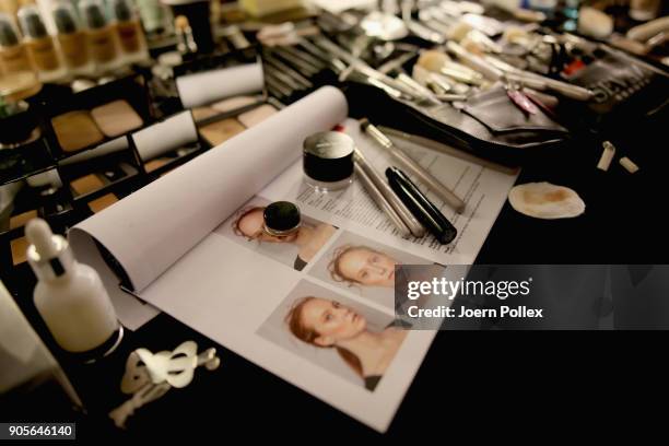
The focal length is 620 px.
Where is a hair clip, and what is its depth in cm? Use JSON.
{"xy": [159, 375], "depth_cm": 43.5}
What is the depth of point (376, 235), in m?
0.542
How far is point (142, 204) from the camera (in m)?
0.502
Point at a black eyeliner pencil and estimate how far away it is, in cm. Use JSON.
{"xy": [421, 206], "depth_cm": 55.0}
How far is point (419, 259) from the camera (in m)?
0.518
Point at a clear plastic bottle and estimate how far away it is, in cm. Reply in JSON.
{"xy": [70, 295], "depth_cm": 41.3}
